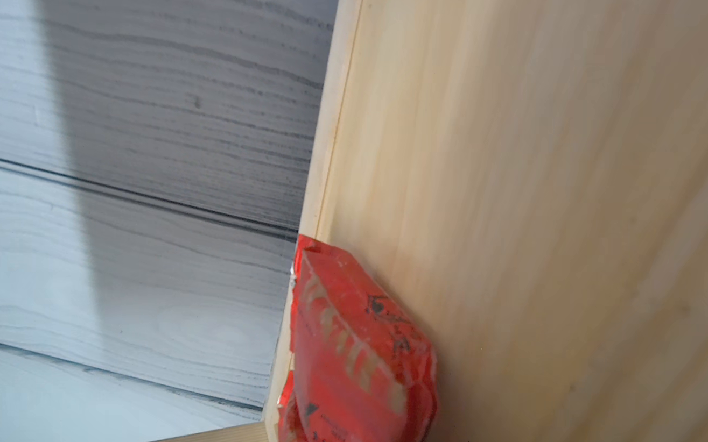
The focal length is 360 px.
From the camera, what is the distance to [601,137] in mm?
58

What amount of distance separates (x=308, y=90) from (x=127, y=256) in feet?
0.56

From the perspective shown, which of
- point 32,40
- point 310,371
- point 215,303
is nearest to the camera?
point 310,371

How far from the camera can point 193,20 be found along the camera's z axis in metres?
0.24

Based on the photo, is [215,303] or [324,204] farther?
[215,303]

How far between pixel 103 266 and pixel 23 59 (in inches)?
4.89

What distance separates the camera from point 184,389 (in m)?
0.36

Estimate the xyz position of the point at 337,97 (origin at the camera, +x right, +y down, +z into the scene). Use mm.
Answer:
(-6, -49, 167)

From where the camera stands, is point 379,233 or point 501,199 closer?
point 501,199

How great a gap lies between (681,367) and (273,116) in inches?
10.32

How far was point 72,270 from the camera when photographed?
0.928 feet

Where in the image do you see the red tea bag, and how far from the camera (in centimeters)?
[362,364], 9.0 centimeters

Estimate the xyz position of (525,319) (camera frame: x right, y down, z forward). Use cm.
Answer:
(3.5, 1.9, 6.8)

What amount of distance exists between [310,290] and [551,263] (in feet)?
0.25

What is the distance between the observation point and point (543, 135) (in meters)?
0.07

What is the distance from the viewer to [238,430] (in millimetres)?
255

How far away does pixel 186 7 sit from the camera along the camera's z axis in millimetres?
234

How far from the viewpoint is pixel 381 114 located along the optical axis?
0.439 feet
